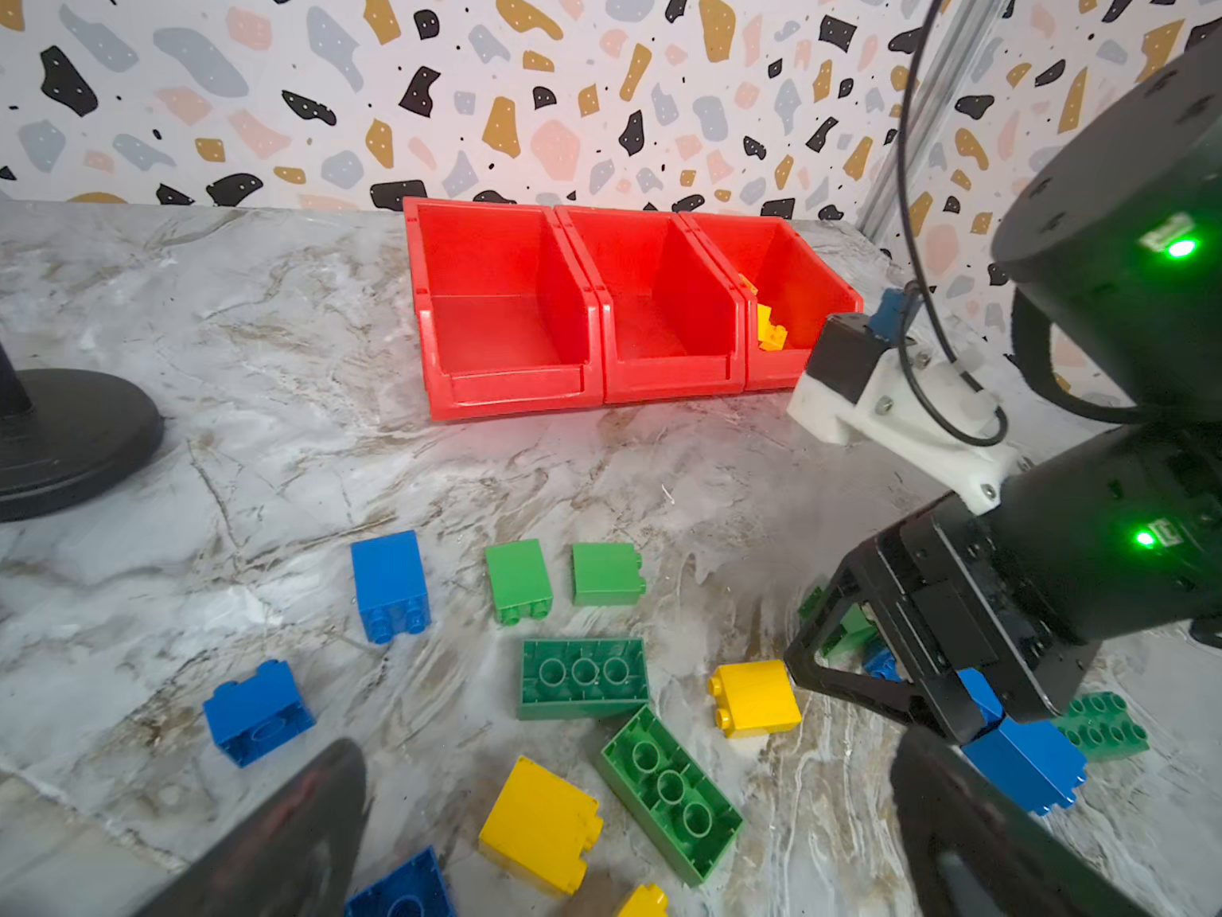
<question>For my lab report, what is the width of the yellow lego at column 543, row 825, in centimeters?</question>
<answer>roughly 4.1 centimeters</answer>
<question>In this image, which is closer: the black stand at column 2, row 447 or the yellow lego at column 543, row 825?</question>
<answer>the yellow lego</answer>
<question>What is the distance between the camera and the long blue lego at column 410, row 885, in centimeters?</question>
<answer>roughly 20.5 centimeters</answer>
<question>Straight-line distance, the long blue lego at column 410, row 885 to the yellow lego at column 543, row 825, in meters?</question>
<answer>roughly 0.053 meters</answer>
